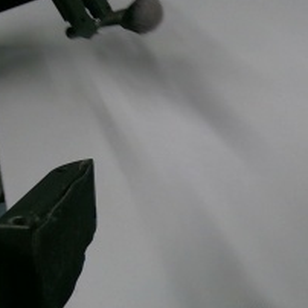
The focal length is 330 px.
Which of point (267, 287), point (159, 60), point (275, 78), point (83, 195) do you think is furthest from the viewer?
point (159, 60)

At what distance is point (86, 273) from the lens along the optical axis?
0.676ft

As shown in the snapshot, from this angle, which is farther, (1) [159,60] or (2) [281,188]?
(1) [159,60]

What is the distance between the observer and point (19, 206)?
7.4cm

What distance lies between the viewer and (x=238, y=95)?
0.914ft

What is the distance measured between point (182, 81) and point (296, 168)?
0.457ft

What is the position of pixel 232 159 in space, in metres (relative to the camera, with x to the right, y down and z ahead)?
(0.057, 0.004, 0.236)

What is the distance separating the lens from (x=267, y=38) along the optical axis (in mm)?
324

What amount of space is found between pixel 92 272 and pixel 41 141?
0.457 feet

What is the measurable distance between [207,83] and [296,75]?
0.253ft

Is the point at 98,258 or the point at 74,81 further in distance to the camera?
the point at 74,81

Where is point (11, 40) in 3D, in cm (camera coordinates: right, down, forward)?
(-18.3, -14.7, 44.2)

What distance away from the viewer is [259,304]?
0.169 m

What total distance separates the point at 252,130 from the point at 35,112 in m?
0.207

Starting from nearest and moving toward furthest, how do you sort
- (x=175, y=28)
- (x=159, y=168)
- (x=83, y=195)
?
1. (x=83, y=195)
2. (x=159, y=168)
3. (x=175, y=28)

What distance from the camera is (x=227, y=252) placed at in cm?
19.2

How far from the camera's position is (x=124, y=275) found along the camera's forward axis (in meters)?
0.199

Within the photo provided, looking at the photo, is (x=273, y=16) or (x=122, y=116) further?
(x=273, y=16)

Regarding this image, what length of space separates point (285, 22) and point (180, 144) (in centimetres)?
19.3

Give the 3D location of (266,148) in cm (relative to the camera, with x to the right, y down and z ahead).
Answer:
(8.1, -0.4, 23.4)

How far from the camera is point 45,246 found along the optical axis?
69 mm

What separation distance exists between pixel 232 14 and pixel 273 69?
117 mm

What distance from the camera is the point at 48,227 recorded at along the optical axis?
0.070 meters
